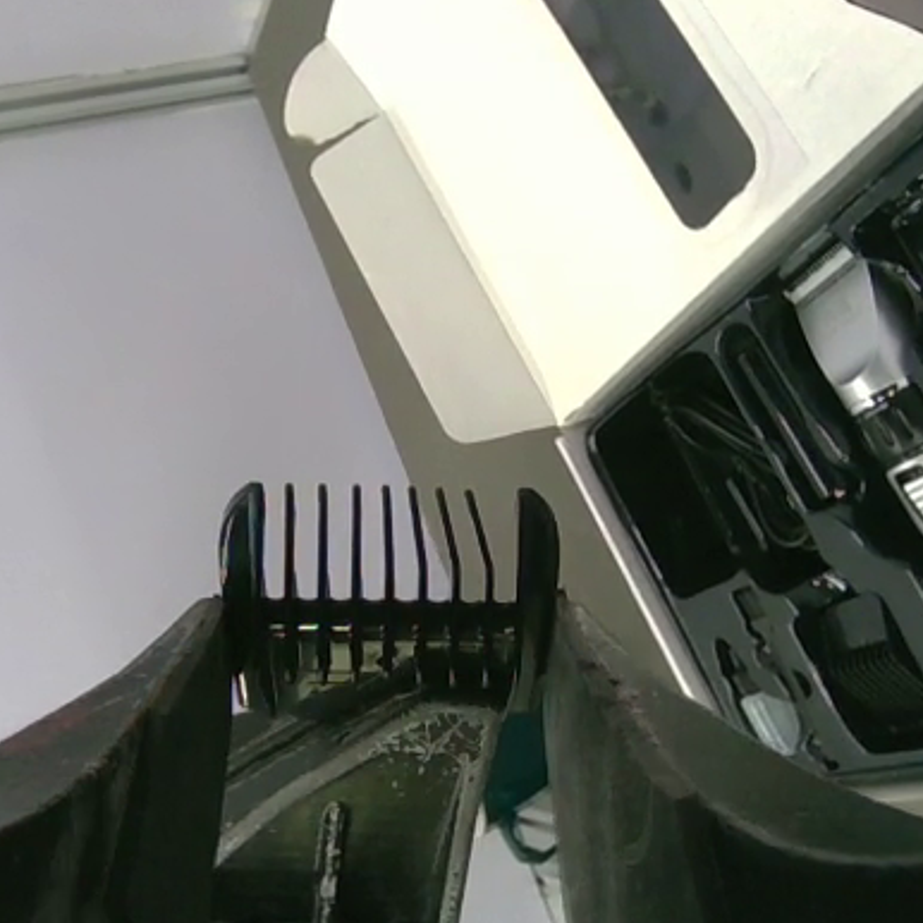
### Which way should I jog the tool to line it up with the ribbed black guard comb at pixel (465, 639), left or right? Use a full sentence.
The side of the gripper that the ribbed black guard comb at pixel (465, 639) is on is the right.

